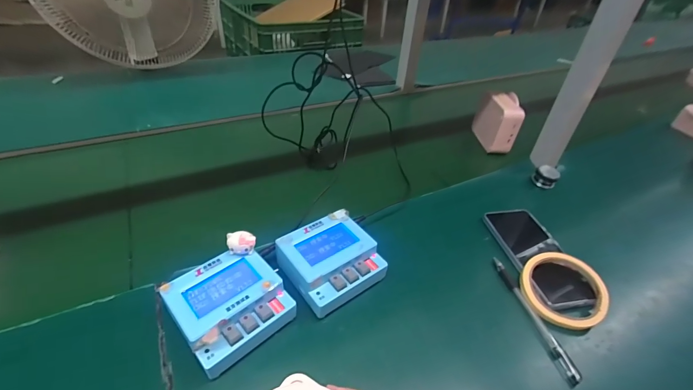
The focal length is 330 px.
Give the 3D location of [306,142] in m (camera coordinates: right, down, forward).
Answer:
(-0.077, -0.103, 0.648)

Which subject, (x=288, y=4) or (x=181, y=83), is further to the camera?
(x=288, y=4)

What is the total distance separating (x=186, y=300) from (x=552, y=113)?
2.096ft

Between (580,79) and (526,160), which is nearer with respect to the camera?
(580,79)

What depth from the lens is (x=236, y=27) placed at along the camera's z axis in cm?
143.9

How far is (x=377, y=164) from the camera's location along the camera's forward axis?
1.957 ft

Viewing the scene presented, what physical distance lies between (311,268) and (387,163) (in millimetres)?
289

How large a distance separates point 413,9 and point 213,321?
2.709 ft

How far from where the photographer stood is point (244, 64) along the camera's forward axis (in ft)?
3.338

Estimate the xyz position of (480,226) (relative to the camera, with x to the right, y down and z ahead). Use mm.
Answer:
(207, 49, 510)

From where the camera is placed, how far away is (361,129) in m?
0.598

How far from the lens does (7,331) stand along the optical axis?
0.329m

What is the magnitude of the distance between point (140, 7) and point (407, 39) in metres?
0.658

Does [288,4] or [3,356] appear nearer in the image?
[3,356]

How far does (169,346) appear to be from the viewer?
338mm

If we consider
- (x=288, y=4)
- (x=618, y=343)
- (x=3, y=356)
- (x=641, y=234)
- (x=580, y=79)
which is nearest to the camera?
(x=3, y=356)

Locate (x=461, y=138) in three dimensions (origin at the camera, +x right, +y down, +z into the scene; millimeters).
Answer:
(266, -131, 769)

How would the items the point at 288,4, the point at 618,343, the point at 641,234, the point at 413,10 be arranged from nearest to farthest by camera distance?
the point at 618,343 < the point at 413,10 < the point at 641,234 < the point at 288,4

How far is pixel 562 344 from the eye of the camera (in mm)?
361

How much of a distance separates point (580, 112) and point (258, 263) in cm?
58.0

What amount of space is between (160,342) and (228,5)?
4.826 ft

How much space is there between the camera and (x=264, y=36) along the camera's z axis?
1253 mm

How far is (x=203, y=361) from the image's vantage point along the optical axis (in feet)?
0.989
